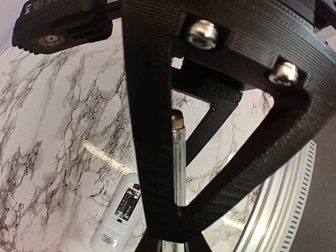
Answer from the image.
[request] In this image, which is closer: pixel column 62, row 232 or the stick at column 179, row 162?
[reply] The stick at column 179, row 162
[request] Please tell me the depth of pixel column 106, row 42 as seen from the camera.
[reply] 33.8 cm
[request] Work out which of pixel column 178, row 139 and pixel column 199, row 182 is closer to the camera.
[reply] Pixel column 178, row 139
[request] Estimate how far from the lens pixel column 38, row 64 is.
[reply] 30.4 cm
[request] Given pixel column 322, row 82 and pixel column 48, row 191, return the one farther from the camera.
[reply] Pixel column 48, row 191
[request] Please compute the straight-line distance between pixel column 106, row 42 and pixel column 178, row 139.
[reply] 35.5 cm
